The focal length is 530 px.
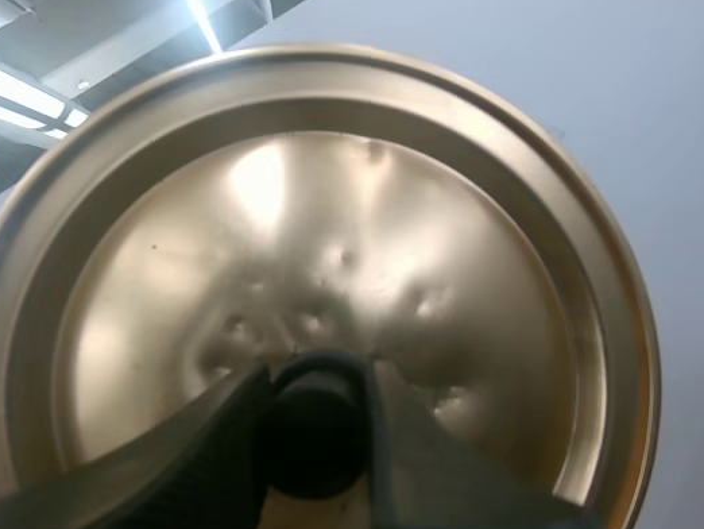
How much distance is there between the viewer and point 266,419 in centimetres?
11.6

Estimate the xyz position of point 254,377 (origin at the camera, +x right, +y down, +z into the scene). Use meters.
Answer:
(-0.021, 0.025, 0.116)

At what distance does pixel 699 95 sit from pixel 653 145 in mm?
61

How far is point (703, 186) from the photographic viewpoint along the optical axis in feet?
1.454

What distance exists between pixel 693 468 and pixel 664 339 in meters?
0.131

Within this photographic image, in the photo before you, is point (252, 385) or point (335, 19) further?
point (335, 19)

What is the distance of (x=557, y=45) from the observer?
16.67 inches

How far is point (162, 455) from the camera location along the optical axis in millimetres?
80

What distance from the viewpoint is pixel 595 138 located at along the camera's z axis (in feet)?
1.415

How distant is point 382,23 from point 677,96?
0.860 feet

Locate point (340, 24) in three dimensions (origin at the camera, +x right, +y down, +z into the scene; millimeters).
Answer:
(-9, -187, 409)

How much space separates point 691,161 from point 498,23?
20.8 centimetres

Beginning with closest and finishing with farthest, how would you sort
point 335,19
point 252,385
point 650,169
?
point 252,385
point 335,19
point 650,169

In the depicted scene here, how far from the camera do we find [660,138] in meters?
0.436

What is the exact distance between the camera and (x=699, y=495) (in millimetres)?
472

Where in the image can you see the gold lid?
(344,239)

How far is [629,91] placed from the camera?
431mm
